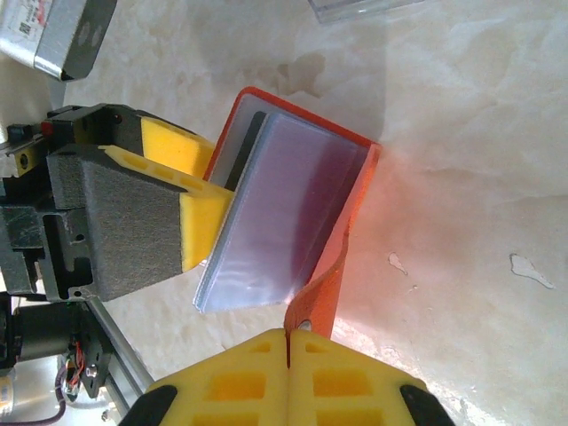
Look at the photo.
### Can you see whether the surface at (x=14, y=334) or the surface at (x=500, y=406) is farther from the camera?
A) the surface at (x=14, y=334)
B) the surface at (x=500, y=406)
A

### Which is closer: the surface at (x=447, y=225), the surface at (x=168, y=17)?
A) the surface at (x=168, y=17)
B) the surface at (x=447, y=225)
B

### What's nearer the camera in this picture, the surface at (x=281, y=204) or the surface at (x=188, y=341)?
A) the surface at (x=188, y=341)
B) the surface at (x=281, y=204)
B

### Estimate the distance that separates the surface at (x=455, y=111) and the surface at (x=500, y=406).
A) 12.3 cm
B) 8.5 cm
A

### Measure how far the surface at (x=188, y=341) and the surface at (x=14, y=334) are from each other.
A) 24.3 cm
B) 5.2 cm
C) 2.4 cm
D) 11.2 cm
A

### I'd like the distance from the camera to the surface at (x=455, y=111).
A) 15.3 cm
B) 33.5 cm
A

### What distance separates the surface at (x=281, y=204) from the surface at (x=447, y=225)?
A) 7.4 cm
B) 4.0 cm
A

